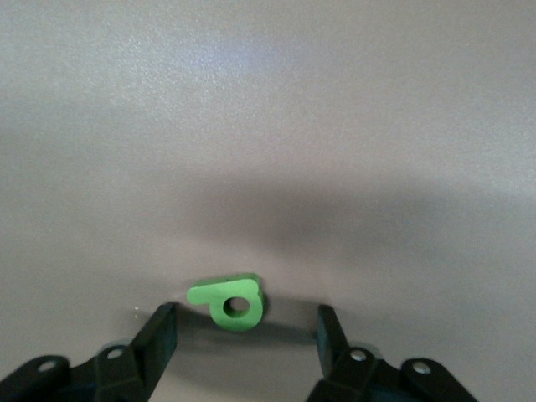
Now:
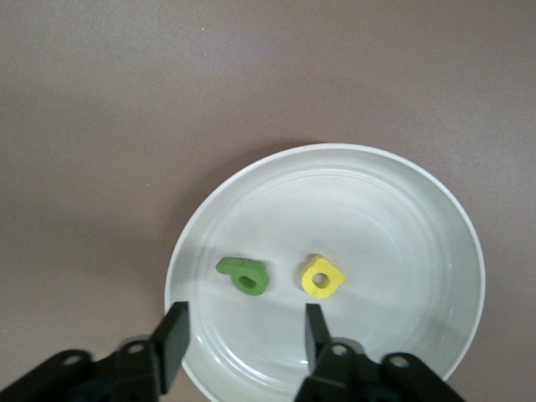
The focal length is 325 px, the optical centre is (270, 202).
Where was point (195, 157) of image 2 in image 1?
out of view
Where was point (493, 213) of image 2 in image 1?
out of view
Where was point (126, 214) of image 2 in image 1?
out of view
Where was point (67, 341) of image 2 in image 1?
out of view
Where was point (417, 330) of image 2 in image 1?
out of view
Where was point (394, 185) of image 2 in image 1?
out of view
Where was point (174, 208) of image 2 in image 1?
out of view
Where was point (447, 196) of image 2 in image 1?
out of view
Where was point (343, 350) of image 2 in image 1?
on the gripper
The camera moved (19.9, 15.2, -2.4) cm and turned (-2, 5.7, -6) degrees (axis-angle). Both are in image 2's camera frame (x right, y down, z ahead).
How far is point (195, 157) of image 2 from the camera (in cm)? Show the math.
In image 1: out of view, so can't triangulate
Depth by eye ≈ 20.2 cm
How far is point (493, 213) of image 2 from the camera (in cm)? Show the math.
In image 1: out of view, so can't triangulate
Depth by eye ≈ 22.0 cm
